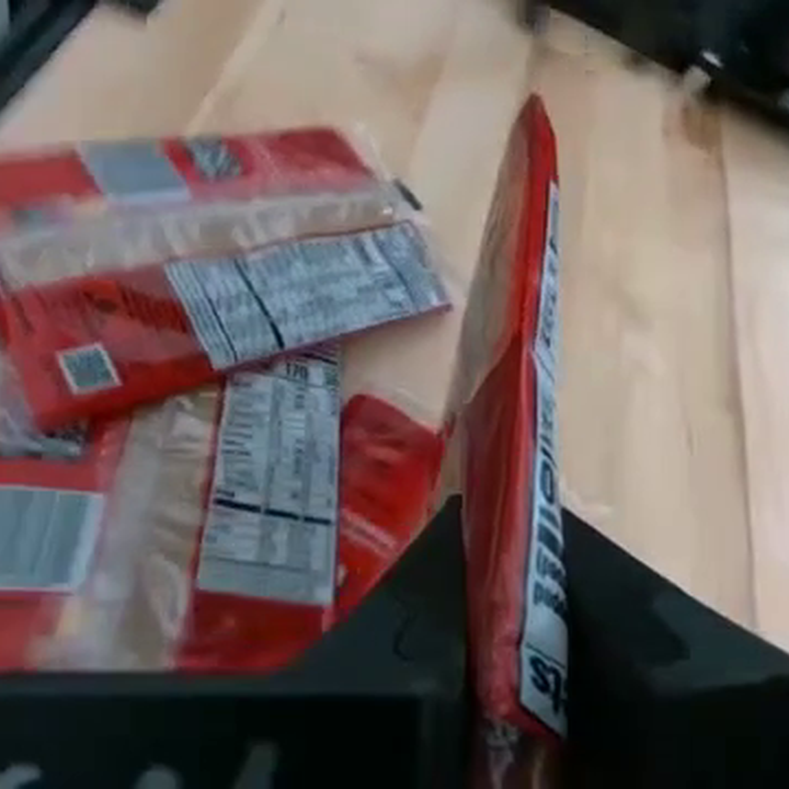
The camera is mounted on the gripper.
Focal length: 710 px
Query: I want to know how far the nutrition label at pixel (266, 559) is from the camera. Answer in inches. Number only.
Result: 7.9
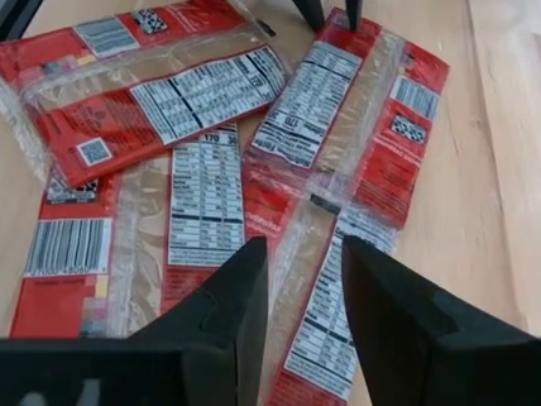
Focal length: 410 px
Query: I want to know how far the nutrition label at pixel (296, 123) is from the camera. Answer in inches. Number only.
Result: 10.0
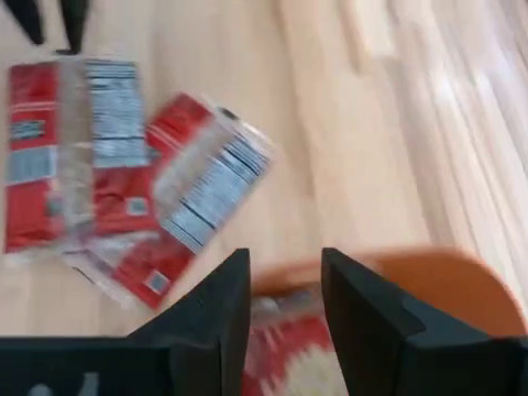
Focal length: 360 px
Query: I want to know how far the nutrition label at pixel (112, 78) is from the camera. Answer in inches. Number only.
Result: 12.2
